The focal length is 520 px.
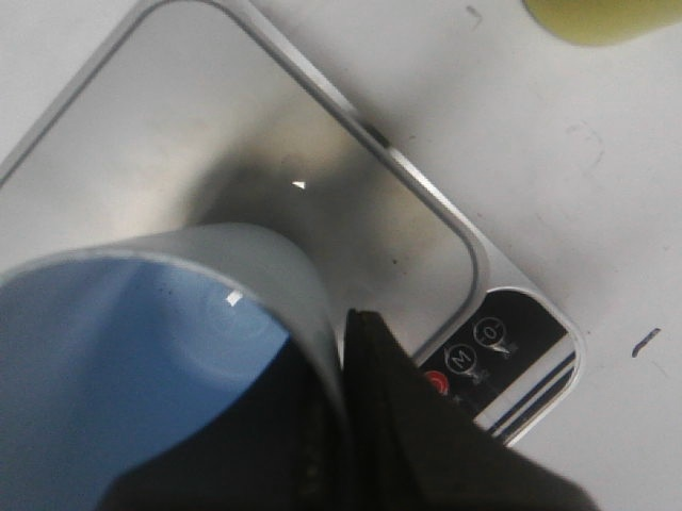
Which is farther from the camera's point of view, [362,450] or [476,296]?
[476,296]

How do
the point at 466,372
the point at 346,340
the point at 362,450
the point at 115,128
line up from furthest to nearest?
1. the point at 466,372
2. the point at 115,128
3. the point at 346,340
4. the point at 362,450

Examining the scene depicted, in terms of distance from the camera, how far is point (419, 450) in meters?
0.07

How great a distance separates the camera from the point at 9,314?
0.11 metres

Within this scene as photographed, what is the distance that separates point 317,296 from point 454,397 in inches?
3.01

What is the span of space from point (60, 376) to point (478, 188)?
150 mm

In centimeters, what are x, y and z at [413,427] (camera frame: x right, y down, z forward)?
(1.0, 2.7, 7.2)

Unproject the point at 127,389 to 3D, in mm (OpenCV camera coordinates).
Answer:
(-57, 42, 141)

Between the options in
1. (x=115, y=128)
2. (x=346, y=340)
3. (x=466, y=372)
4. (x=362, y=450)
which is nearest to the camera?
(x=362, y=450)

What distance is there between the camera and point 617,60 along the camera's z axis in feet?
0.63

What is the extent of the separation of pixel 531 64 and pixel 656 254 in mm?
88

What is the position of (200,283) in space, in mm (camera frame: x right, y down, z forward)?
(-47, 17, 175)

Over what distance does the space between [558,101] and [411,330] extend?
102 millimetres

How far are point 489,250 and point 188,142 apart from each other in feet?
0.36

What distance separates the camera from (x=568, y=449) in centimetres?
21.6

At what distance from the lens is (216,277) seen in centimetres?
12.4

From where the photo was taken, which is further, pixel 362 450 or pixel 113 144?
pixel 113 144

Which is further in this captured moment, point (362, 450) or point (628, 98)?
point (628, 98)

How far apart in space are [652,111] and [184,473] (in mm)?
203

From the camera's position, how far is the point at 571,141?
0.20 m

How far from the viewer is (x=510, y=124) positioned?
197mm

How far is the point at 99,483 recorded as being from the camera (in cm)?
11.8

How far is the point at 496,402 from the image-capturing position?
0.635ft
